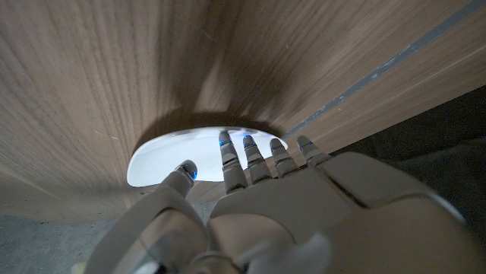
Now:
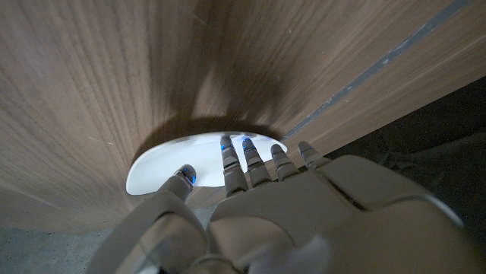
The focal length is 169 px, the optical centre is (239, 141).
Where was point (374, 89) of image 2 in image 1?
[365, 99]
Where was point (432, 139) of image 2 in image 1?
[418, 149]
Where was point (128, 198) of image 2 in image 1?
[126, 191]
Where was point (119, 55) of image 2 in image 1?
[132, 60]
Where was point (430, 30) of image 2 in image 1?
[415, 51]
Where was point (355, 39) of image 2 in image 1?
[346, 56]
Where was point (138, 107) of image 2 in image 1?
[144, 106]
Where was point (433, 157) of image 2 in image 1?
[418, 166]
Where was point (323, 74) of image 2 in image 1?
[316, 84]
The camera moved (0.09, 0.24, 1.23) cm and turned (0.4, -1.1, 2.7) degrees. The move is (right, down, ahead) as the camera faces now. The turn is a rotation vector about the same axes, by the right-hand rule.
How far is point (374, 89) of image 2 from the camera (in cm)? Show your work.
Match in image 1: (365, 99)
Lens distortion: small
Without the rotation = (365, 99) rotated by (-0.4, 1.1, -2.7) degrees = (368, 94)
Parallax in x = 368 - 374 = -6 px, too small to triangulate
Depth ≈ 22.0 cm
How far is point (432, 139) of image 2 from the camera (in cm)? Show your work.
Match in image 1: (418, 149)
Lens distortion: small
Without the rotation = (418, 149) rotated by (-0.4, 1.1, -2.7) degrees = (425, 142)
Parallax in x = 425 - 432 = -7 px, too small to triangulate
Depth ≈ 31.8 cm
